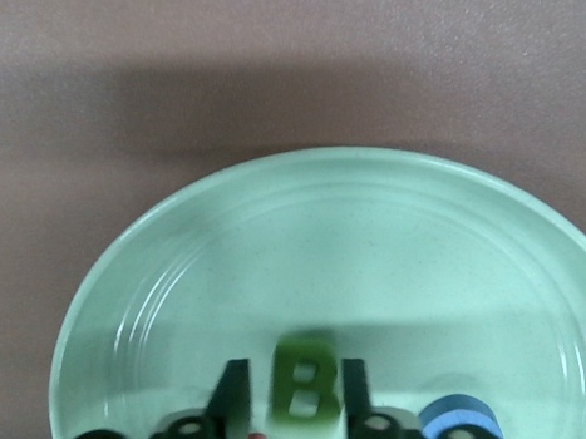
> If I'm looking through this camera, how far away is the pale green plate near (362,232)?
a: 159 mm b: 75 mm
a
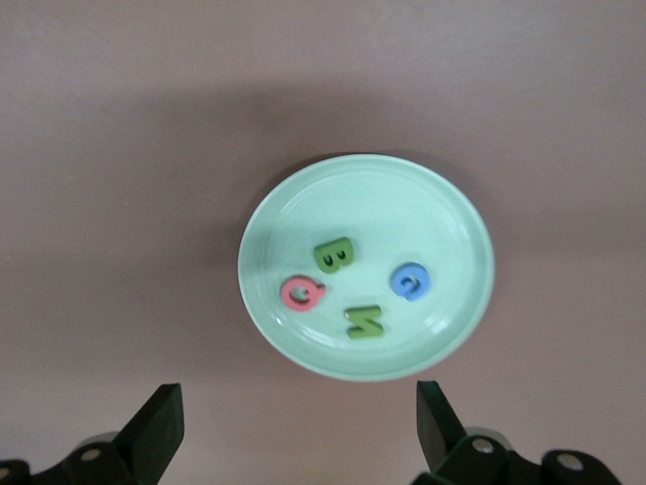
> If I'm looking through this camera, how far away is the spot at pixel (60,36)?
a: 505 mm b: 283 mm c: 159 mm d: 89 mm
b
